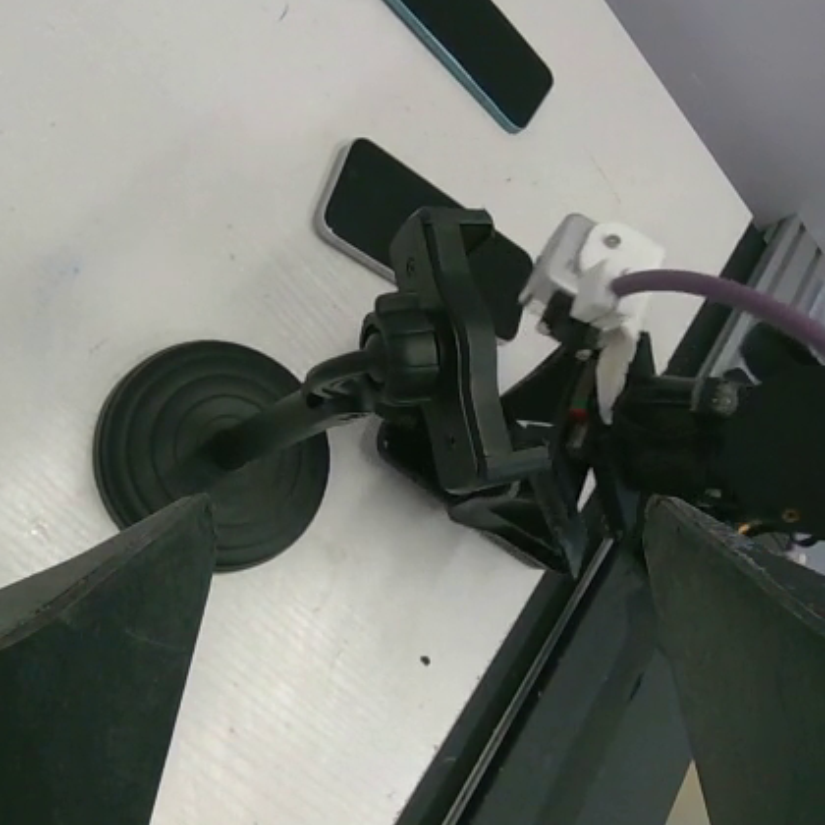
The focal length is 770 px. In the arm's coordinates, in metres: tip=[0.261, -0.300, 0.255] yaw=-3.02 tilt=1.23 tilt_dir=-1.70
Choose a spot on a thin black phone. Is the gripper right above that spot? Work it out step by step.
Thin black phone: pixel (374, 195)
Going straight down, the gripper lands at: (127, 580)
Offset right in the picture: about 0.113 m
Offset up in the picture: about 0.223 m
Picture right, in the arm's axes = (cos(yaw), sin(yaw)) = (cos(-3.02), sin(-3.02)) = (-0.993, -0.121)
Picture up, in the arm's axes = (-sin(yaw), cos(yaw)) = (0.121, -0.993)
Move = offset right * picture right + offset up * picture up = 0.113 * (-0.993, -0.121) + 0.223 * (0.121, -0.993) = (-0.085, -0.235) m
New position = tip + move = (0.261, -0.300) + (-0.085, -0.235) = (0.176, -0.535) m
Distance to move = sqrt((-0.085)^2 + (-0.235)^2) = 0.250 m
Lined up (within 0.02 m)? 0.250 >= 0.02, so no
